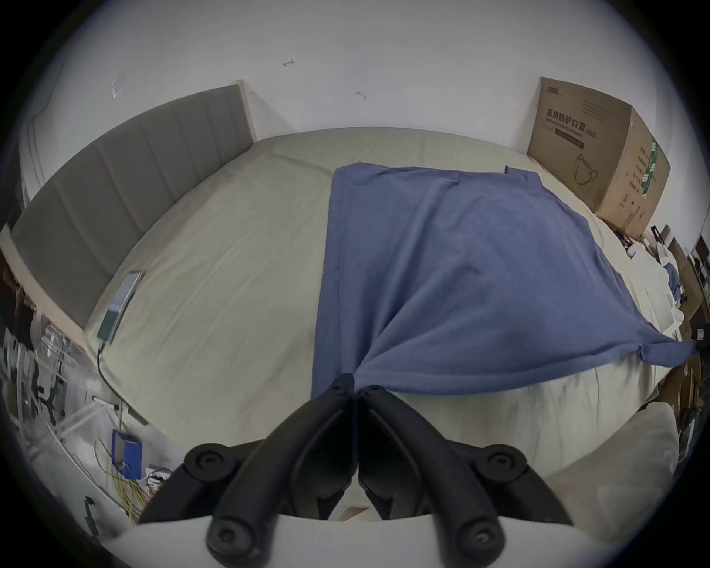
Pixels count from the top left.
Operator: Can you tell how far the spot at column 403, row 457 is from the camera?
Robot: About 2.1 inches
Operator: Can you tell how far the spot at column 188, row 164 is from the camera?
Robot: About 20.0 inches
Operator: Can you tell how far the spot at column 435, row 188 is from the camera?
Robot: About 12.8 inches
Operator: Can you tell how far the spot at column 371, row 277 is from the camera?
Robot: About 8.8 inches
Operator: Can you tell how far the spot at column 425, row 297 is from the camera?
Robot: About 7.2 inches
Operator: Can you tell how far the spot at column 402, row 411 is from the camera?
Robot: About 2.8 inches
